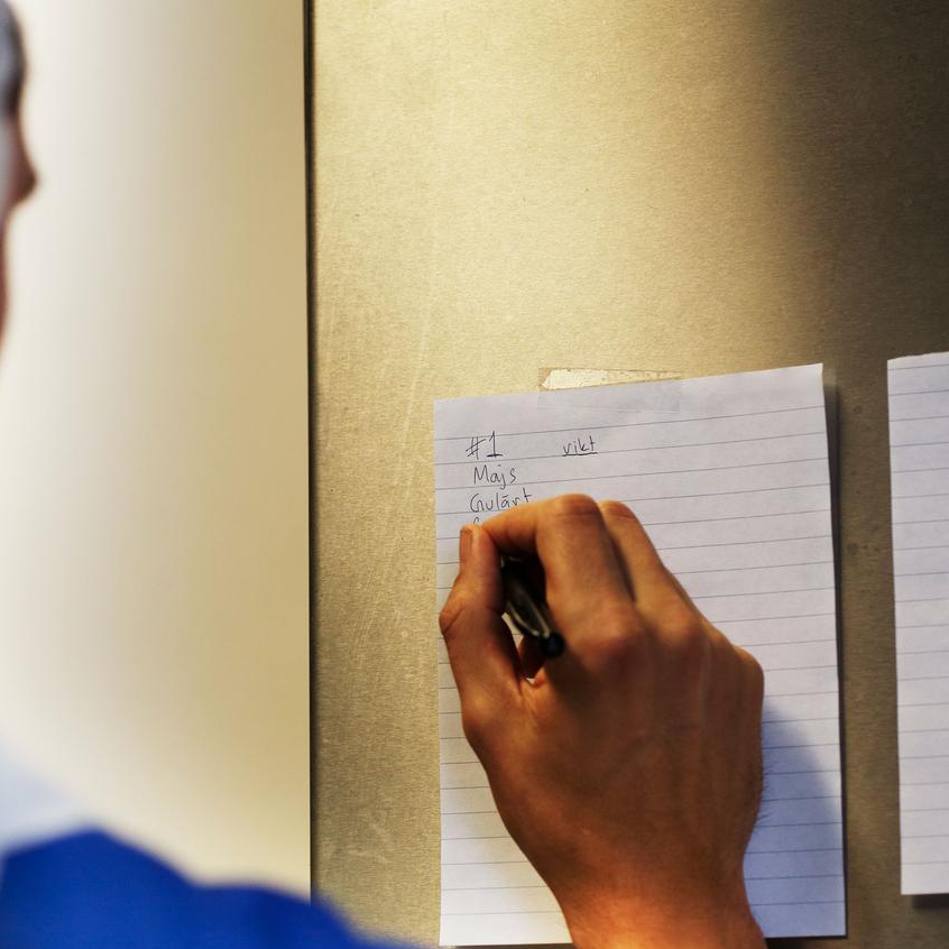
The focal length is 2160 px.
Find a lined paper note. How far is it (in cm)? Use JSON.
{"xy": [726, 560], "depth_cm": 78.5}
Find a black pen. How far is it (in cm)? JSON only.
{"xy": [530, 606], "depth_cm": 78.2}
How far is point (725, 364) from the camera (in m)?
0.801
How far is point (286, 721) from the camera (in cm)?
84.5
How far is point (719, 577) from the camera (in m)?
0.785
